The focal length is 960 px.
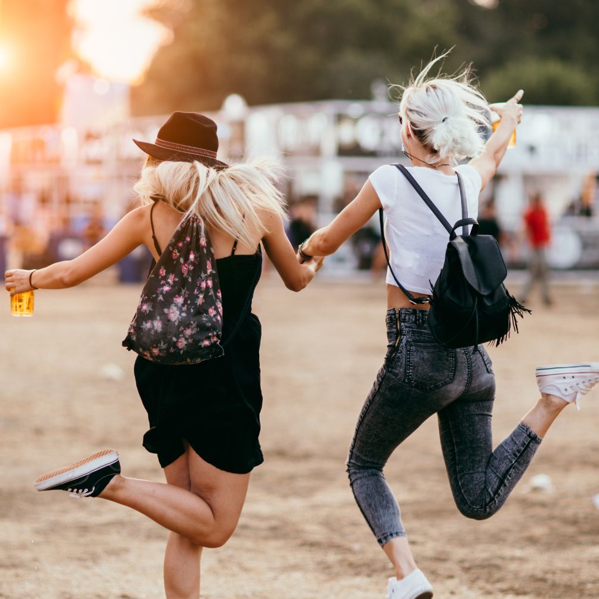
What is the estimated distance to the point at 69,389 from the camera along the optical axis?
862 cm

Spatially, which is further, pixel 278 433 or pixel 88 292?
pixel 88 292

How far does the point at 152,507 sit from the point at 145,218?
884mm

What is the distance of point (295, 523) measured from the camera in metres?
4.95

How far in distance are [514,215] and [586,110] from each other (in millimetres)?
2990

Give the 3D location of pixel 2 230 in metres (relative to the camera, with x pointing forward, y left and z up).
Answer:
(21.74, 6.70, 1.55)

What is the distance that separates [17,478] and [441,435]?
330 centimetres

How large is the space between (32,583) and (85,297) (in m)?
14.0

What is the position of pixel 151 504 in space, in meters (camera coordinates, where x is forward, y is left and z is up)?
(2.92, 0.44, -0.62)

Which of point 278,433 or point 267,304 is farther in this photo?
point 267,304

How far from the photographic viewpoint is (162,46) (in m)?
48.0

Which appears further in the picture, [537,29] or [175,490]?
[537,29]

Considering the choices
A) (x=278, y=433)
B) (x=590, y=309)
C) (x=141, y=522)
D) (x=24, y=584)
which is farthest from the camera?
(x=590, y=309)

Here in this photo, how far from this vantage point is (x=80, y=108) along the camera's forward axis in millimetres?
25641

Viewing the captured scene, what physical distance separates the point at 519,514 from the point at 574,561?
845 millimetres

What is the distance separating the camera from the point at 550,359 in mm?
10610

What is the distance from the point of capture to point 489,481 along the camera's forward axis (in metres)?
3.18

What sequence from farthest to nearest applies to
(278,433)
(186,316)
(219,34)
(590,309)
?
(219,34)
(590,309)
(278,433)
(186,316)

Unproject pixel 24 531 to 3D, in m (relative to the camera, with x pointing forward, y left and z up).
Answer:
(4.71, 1.34, -1.12)

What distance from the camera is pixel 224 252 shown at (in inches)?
116

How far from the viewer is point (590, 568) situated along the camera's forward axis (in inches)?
166

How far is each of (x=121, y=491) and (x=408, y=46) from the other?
1582 inches

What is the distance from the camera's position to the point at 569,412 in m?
7.95
